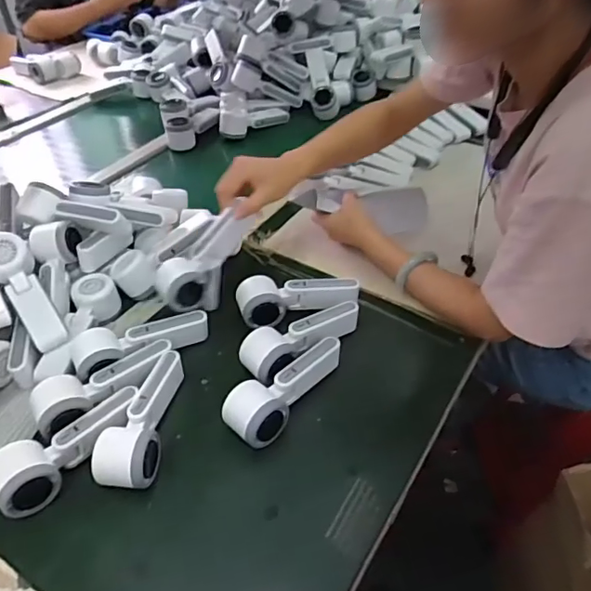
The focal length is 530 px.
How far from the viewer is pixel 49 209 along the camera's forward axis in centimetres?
74.7

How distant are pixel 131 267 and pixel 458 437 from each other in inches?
35.23

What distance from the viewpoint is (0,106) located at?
1.335m

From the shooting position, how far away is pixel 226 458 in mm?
584

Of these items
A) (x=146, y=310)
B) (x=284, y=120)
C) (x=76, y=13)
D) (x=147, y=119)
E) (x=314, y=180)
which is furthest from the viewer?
(x=76, y=13)

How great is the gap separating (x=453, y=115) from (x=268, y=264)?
22.51 inches

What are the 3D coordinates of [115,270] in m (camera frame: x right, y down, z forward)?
(-0.254, -0.035, 0.748)

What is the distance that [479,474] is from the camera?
1.236 meters

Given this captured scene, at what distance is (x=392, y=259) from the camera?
751 millimetres

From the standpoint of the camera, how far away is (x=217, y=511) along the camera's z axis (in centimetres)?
54.1

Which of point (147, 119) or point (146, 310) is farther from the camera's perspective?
point (147, 119)

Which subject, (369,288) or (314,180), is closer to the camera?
(369,288)

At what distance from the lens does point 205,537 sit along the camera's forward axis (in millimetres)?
524

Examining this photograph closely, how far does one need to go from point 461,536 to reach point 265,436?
2.885 ft

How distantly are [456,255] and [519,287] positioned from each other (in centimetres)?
26.9

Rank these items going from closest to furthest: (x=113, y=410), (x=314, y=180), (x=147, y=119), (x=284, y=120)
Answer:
(x=113, y=410), (x=314, y=180), (x=284, y=120), (x=147, y=119)

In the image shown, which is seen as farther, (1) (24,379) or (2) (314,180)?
(2) (314,180)

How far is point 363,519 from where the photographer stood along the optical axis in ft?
1.728

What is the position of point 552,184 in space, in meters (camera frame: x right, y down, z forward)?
(0.251, -0.109, 0.517)

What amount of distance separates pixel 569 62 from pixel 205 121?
77.9 centimetres

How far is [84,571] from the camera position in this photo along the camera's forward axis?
49.9 cm

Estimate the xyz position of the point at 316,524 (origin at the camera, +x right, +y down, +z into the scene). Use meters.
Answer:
(0.021, 0.227, 0.524)

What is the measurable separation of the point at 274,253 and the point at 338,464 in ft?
1.210
